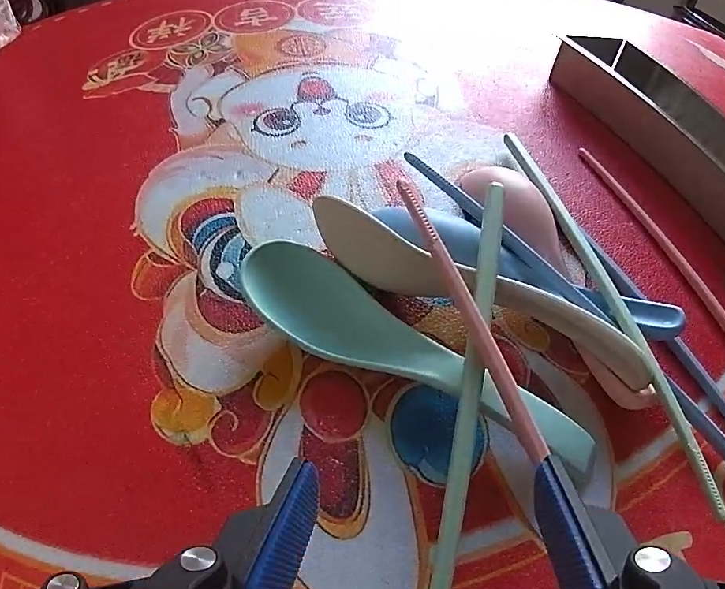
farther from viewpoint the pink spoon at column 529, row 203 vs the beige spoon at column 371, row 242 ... the pink spoon
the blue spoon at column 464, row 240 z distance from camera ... 18.4 cm
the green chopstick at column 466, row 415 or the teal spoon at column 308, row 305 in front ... the green chopstick
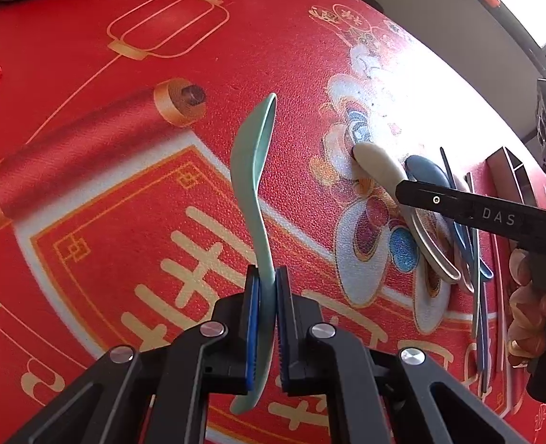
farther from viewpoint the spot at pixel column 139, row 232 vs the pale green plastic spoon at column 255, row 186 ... the spot at pixel column 139, row 232
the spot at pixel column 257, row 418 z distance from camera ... 13.4 cm
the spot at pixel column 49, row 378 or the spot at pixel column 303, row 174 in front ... the spot at pixel column 49, row 378
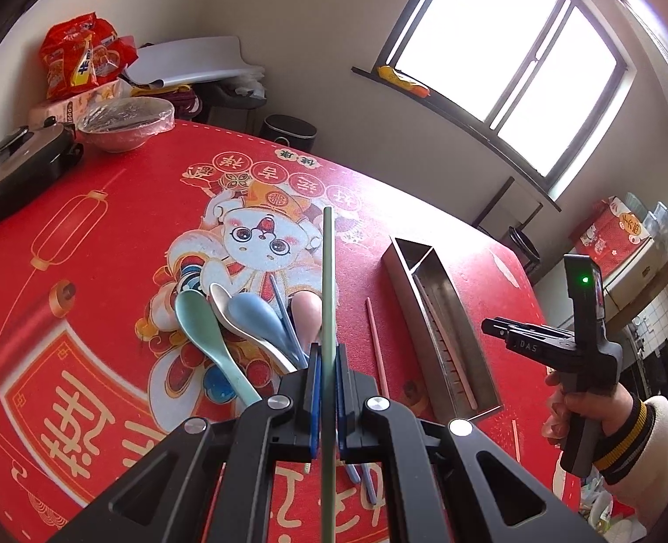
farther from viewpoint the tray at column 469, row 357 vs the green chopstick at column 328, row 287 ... the tray
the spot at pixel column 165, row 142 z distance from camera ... 40.7 cm
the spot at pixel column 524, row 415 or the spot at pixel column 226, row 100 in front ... the spot at pixel column 524, row 415
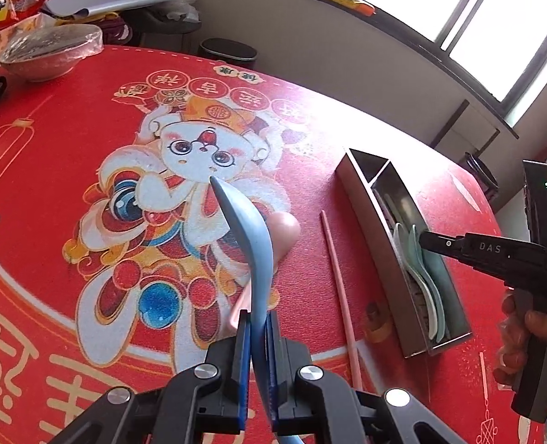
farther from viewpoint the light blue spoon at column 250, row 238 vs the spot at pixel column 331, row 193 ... the spot at pixel column 331, row 193
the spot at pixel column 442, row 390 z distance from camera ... 23.2 cm
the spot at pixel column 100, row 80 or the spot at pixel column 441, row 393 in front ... the spot at pixel column 441, row 393
